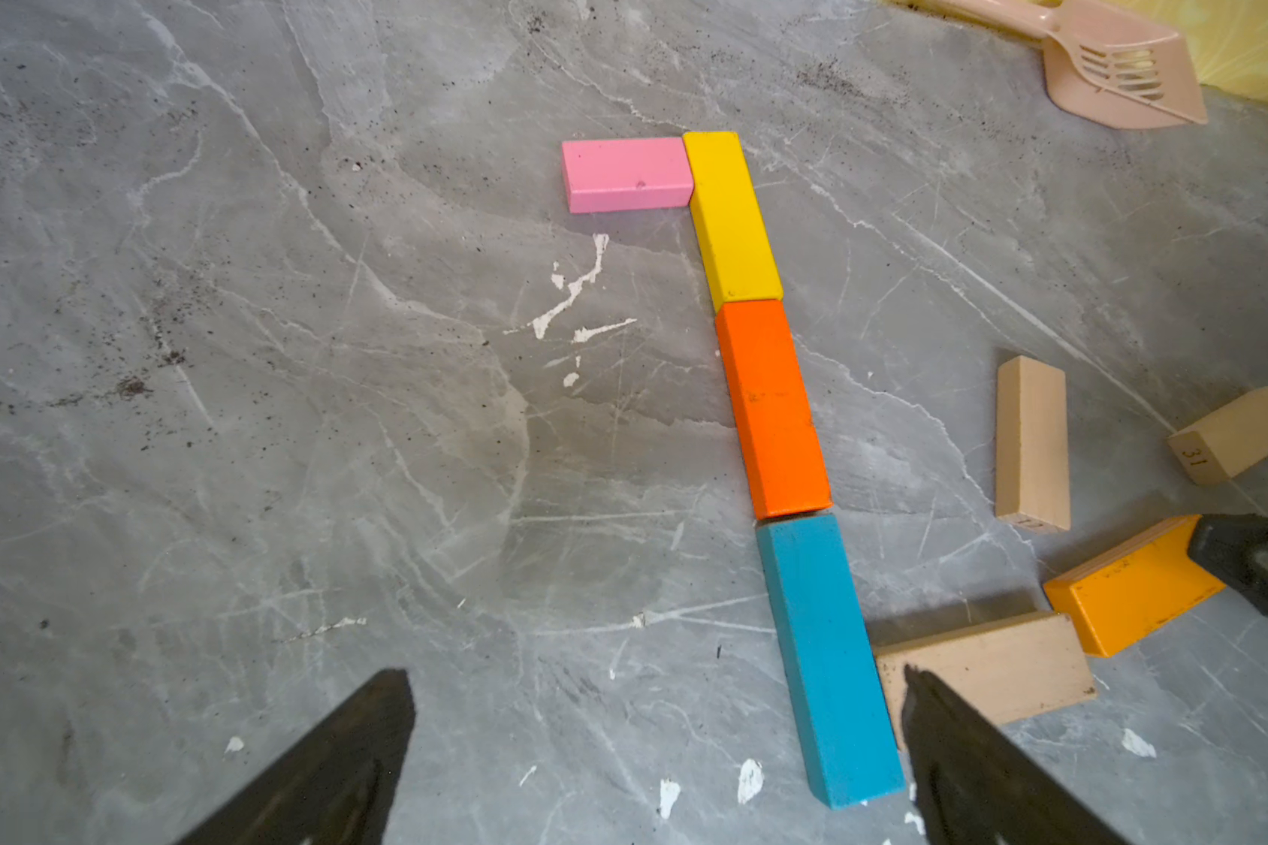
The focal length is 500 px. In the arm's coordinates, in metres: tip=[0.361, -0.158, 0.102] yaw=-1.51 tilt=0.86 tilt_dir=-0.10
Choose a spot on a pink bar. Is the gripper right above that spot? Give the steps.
Pink bar: pixel (620, 176)
Spot straight below the gripper: (599, 665)
Error right in the picture ≈ 0.002 m
Error up in the picture ≈ 0.196 m
Picture right, in the arm's axes = (cos(yaw), sin(yaw)) = (cos(-1.51), sin(-1.51)) = (0.061, -0.998)
Picture up, in the arm's axes = (-sin(yaw), cos(yaw)) = (0.998, 0.061)
Move = error right × picture right + error up × picture up = 0.002 × (0.061, -0.998) + 0.196 × (0.998, 0.061) = (0.196, 0.010) m
New position = tip + move = (0.361, -0.158) + (0.196, 0.010) = (0.557, -0.148) m
Length of the move = √(0.196² + 0.010²) = 0.196 m
Lined up (within 0.02 m)? 0.196 ≥ 0.02, so no
